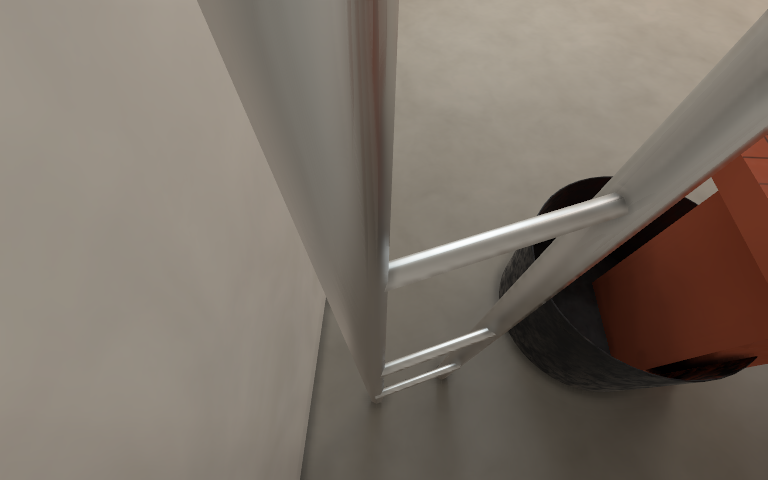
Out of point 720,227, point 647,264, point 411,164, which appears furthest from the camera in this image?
point 411,164

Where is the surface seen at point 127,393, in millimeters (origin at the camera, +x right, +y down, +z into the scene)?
(-277, 166, 375)

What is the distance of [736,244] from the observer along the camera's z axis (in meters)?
0.92

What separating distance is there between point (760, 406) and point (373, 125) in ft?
6.56

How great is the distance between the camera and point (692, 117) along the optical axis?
23.4 centimetres

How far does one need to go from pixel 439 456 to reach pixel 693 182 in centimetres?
127.4

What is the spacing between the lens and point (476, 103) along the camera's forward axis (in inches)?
85.03

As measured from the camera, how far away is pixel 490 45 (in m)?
2.46

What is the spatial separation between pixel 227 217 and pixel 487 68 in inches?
90.06

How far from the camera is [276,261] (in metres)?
0.84

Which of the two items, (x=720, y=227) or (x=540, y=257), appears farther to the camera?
(x=720, y=227)

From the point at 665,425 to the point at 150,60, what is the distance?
71.72 inches

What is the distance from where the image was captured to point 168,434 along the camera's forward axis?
45.0 centimetres

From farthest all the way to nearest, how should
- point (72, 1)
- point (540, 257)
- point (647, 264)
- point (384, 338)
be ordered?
1. point (647, 264)
2. point (540, 257)
3. point (384, 338)
4. point (72, 1)

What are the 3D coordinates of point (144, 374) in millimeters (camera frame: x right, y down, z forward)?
(-276, 155, 400)

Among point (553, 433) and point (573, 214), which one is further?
point (553, 433)

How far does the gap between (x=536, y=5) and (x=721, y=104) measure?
10.574 ft

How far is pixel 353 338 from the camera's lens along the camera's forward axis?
346mm

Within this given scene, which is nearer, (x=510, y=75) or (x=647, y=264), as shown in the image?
(x=647, y=264)

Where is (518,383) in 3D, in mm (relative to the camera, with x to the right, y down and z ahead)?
(528, 563, 1359)

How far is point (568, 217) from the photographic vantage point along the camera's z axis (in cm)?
29.4

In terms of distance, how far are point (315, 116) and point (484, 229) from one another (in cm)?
169.0

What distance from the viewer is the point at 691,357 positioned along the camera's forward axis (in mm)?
1036
